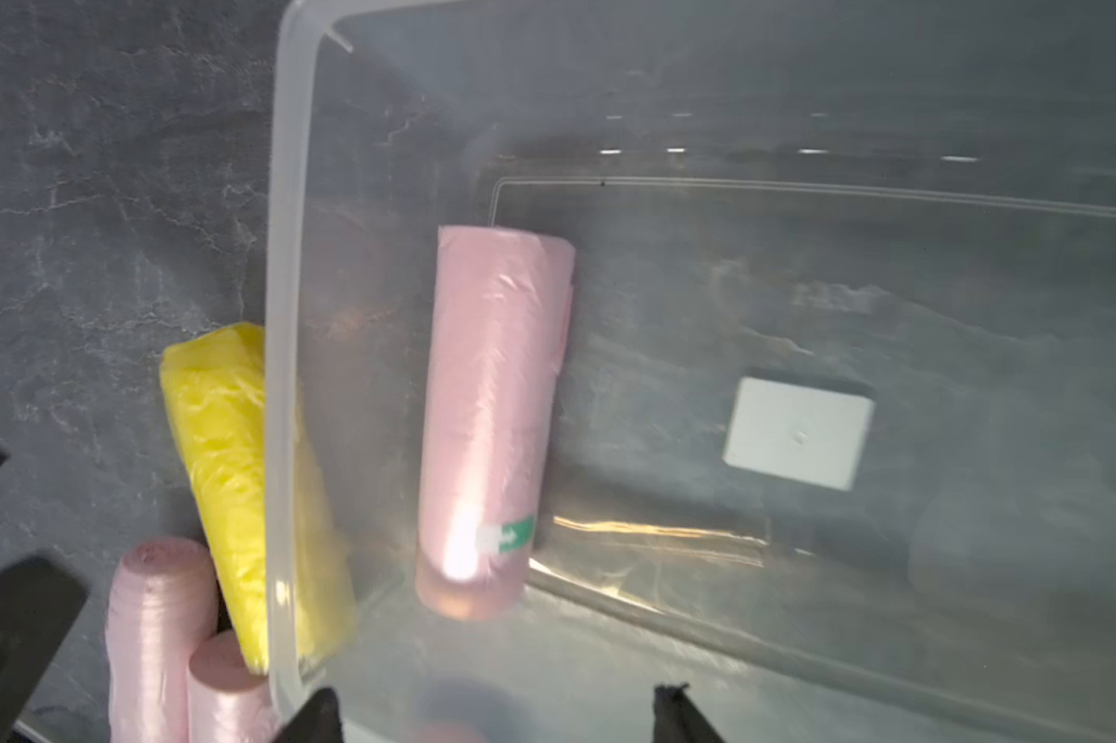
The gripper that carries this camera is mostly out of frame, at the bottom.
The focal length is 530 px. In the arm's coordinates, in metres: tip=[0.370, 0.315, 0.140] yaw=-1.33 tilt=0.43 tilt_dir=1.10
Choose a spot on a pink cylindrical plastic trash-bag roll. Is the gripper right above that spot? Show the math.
Pink cylindrical plastic trash-bag roll: at (234, 721)
Spot straight below the gripper: (597, 501)
Offset right in the picture ~ -0.164 m
Offset up in the picture ~ -0.112 m
Picture right, in the arm's axes = (cos(yaw), sin(yaw)) = (cos(-1.33), sin(-1.33)) = (0.238, -0.971)
Picture up, in the arm's axes = (-sin(yaw), cos(yaw)) = (0.971, 0.238)
Move = offset right * picture right + offset up * picture up = -0.164 * (0.238, -0.971) + (-0.112) * (0.971, 0.238) = (-0.148, 0.133) m
New position = tip + move = (0.370, 0.315) + (-0.148, 0.133) = (0.222, 0.448) m
Length of the move = sqrt((-0.148)**2 + 0.133**2) = 0.199 m
Lined up (within 0.02 m)? 0.199 >= 0.02, so no
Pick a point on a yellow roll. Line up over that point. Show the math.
Yellow roll: at (213, 368)
Spot straight below the gripper: (597, 501)
Offset right in the picture ~ -0.146 m
Offset up in the picture ~ 0.048 m
Picture right, in the arm's axes = (cos(yaw), sin(yaw)) = (cos(-1.33), sin(-1.33)) = (0.238, -0.971)
Picture up, in the arm's axes = (-sin(yaw), cos(yaw)) = (0.971, 0.238)
Move = offset right * picture right + offset up * picture up = -0.146 * (0.238, -0.971) + 0.048 * (0.971, 0.238) = (0.012, 0.153) m
New position = tip + move = (0.370, 0.315) + (0.012, 0.153) = (0.382, 0.468) m
Length of the move = sqrt(0.012**2 + 0.153**2) = 0.153 m
Lined up to begin with (within 0.02 m)? 0.153 >= 0.02, so no
